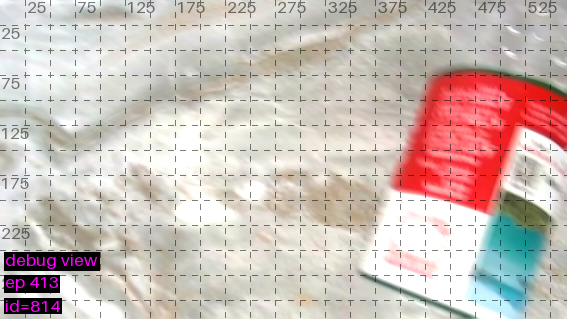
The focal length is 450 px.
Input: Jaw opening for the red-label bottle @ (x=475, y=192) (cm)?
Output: 6.2
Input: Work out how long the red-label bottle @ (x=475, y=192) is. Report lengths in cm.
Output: 8.9
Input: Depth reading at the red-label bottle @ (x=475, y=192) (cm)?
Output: 15.8
